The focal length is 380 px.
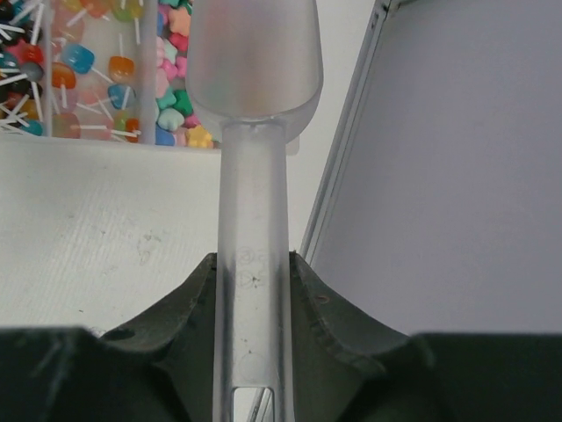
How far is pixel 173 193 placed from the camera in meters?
0.36

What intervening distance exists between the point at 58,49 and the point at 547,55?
0.45 m

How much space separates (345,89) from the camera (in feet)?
1.59

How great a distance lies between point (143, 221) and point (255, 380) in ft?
0.89

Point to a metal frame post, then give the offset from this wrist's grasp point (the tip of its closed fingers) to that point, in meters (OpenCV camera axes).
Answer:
(342, 149), offset (0.092, -0.100, 0.362)

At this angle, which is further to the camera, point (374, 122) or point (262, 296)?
point (374, 122)

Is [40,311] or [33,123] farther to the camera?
[40,311]

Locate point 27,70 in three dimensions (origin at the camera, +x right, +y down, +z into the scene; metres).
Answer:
(-0.178, -0.098, 0.254)

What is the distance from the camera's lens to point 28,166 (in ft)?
0.95

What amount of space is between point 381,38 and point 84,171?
1.459 ft

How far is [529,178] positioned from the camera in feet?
1.19

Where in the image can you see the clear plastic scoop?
[254,61]

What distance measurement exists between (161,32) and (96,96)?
0.08 m

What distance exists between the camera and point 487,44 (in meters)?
0.44

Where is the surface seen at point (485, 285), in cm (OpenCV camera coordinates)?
(19.0, 7.0, 36.5)

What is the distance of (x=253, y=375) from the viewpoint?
11.0cm

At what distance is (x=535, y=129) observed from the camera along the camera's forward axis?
373 mm

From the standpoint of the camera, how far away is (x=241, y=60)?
0.459ft

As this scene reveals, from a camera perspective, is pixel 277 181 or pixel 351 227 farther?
pixel 351 227
